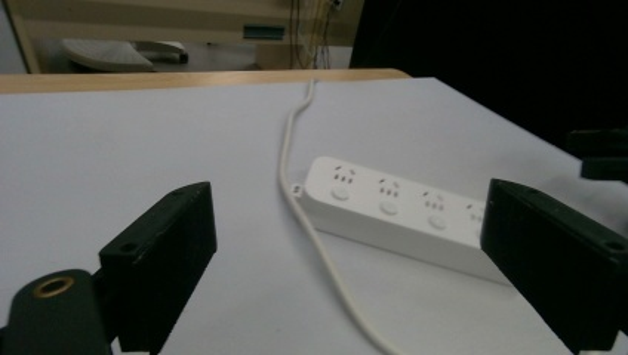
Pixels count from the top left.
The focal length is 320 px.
Input: Does this frame include the strip? Return JSON.
Output: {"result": true}
Input: Which lies at the greater depth: the point at [451, 113] or the point at [258, 193]? Return JSON.
Output: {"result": "point at [451, 113]"}
Input: Which is the far one, the point at [237, 46] or the point at [582, 194]? Return JSON.
Output: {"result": "point at [237, 46]"}
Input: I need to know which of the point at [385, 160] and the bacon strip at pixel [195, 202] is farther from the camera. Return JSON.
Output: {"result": null}
